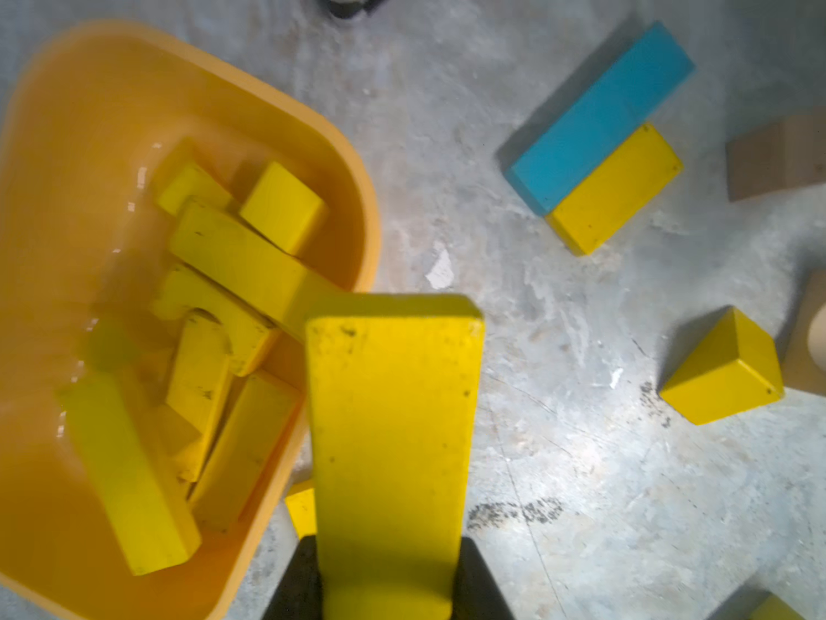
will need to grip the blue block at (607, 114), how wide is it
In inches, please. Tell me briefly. Just about 1.1 inches.
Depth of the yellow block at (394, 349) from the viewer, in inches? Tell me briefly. Depth: 2.3 inches.
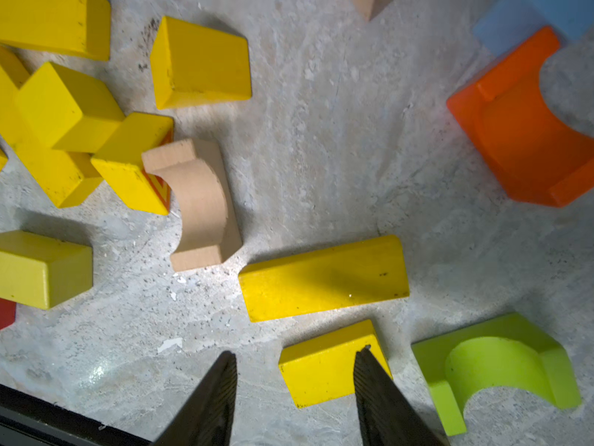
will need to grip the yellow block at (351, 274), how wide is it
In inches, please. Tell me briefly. Just about 1.3 inches.
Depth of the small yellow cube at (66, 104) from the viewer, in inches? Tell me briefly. Depth: 4.9 inches.
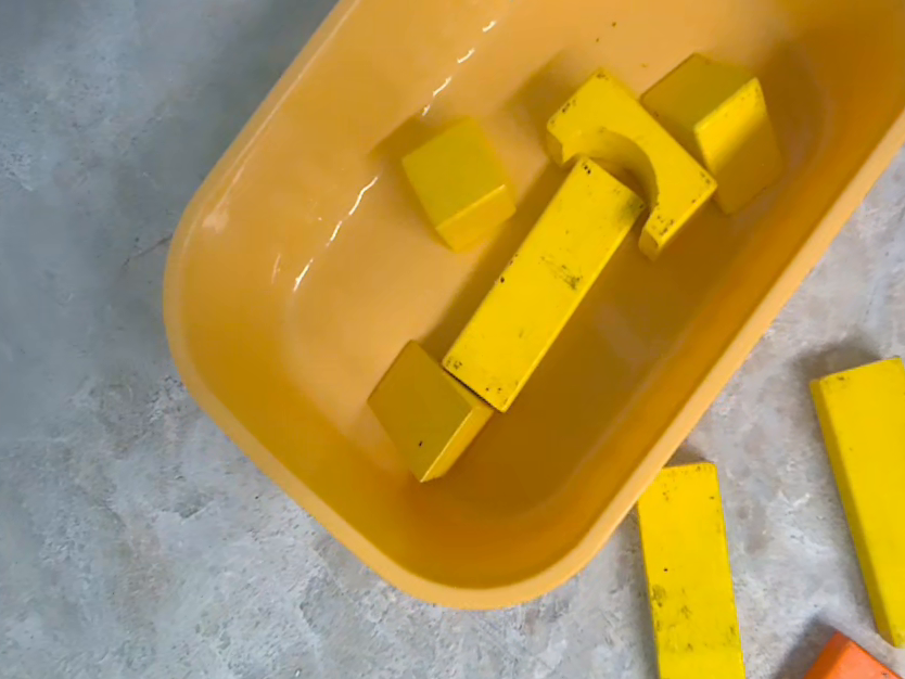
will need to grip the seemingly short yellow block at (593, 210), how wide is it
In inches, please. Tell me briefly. Just about 1.1 inches.
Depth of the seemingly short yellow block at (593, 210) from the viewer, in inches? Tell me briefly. Depth: 10.4 inches.
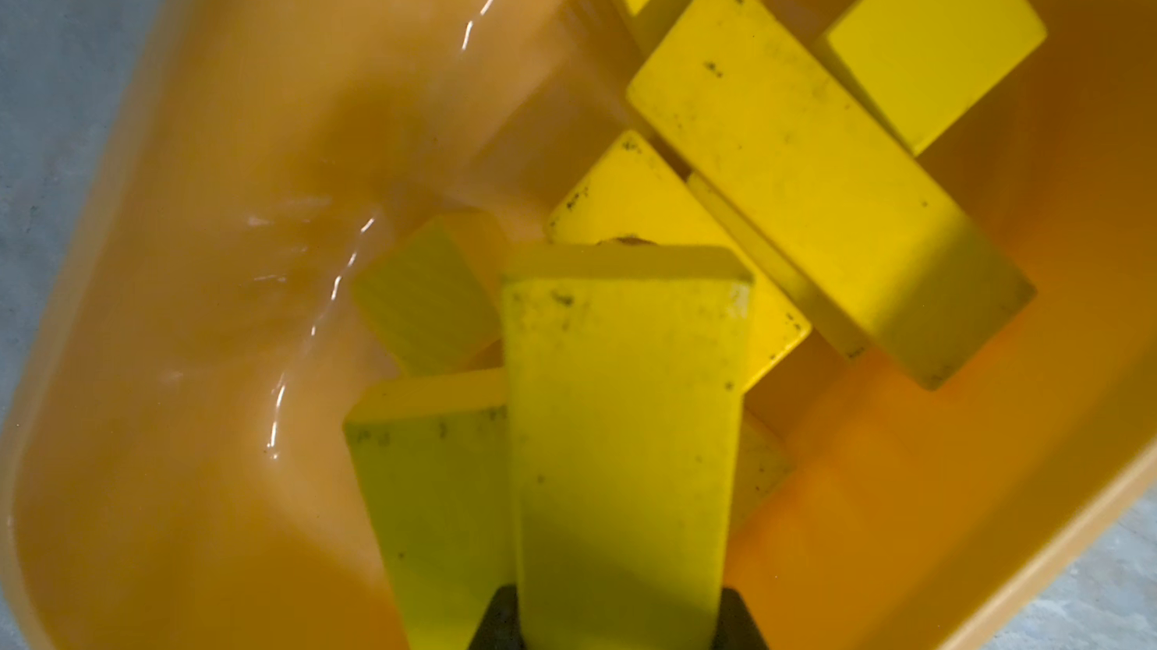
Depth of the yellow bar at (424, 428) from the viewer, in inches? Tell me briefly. Depth: 3.6 inches.
